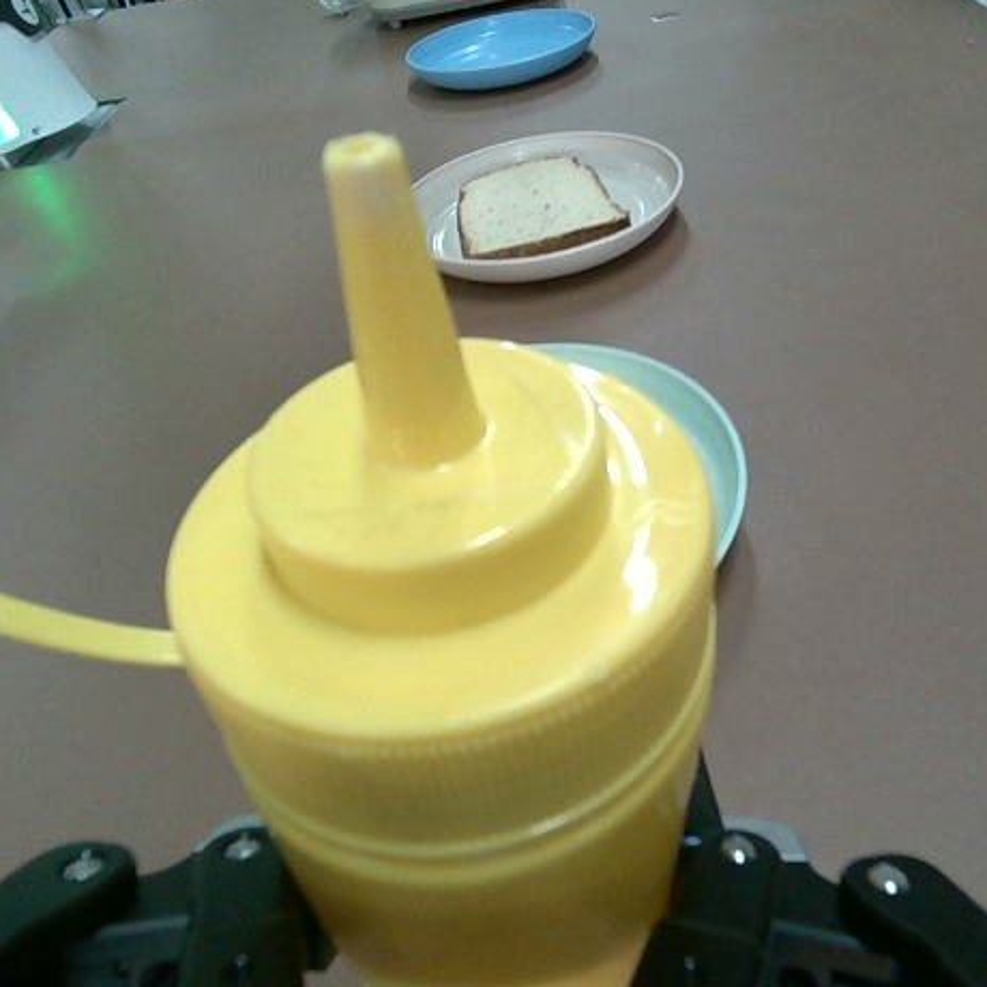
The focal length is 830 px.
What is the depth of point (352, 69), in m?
0.937
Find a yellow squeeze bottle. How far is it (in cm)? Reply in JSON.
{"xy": [440, 584], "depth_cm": 7.5}
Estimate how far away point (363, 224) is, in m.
0.074
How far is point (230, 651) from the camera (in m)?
0.077
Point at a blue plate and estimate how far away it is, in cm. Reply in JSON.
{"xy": [535, 52], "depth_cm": 84.8}
